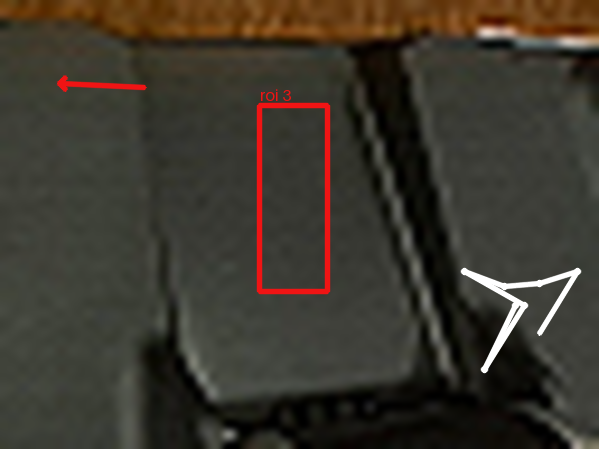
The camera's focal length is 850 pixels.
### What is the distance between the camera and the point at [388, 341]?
21.4 inches

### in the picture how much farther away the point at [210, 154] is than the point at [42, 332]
4.1 inches

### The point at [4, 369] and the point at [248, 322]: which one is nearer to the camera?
the point at [4, 369]

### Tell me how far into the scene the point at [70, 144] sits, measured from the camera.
17.5 inches

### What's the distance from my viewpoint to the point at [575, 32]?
42.9 inches

